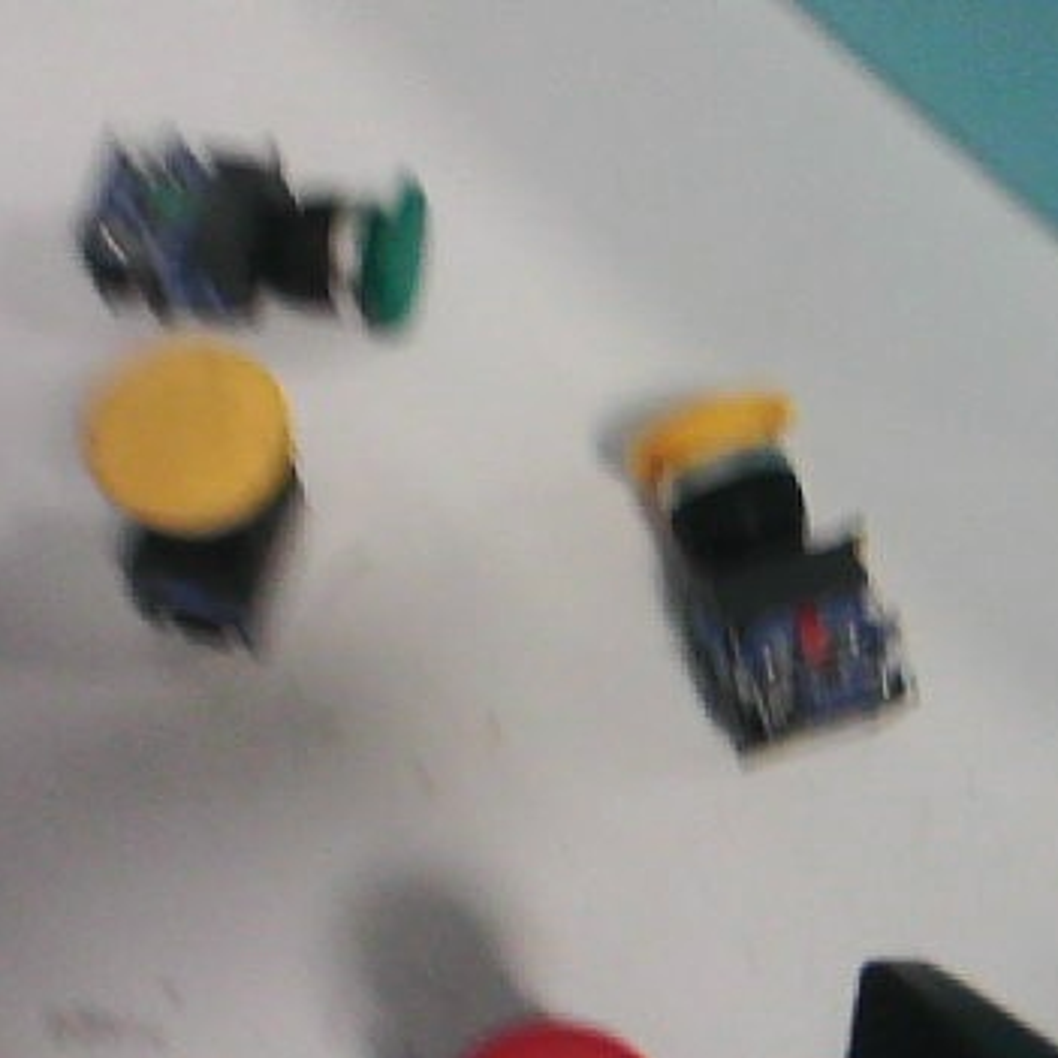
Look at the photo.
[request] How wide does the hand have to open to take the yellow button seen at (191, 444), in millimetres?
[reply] I'd estimate 37 mm.
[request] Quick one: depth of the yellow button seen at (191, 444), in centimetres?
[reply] About 26.7 cm.
